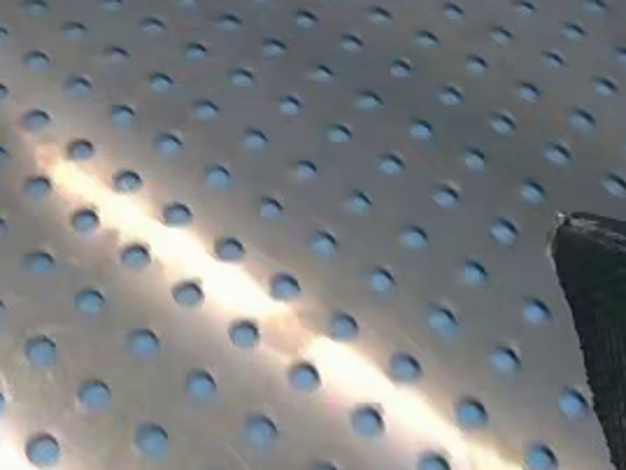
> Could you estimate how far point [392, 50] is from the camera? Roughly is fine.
Roughly 0.29 m.
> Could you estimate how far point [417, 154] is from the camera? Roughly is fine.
Roughly 0.26 m.
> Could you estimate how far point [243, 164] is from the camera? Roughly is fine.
Roughly 0.25 m.
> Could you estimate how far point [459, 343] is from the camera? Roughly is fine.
Roughly 0.23 m.
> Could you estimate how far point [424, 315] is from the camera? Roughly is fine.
Roughly 0.23 m.
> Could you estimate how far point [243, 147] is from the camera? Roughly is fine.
Roughly 0.26 m.
